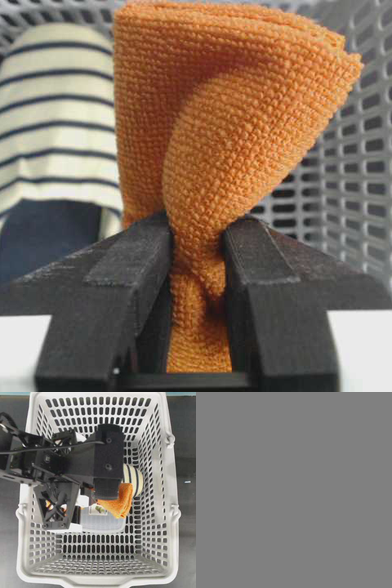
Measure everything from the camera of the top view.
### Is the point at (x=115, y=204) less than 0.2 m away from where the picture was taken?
No

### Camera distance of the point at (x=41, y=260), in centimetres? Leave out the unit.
35.2

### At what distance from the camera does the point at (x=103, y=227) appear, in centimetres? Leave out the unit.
35.5

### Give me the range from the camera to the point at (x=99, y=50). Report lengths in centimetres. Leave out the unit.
37.3

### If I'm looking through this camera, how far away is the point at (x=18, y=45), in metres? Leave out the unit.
0.370

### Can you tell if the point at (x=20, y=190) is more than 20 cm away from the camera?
Yes

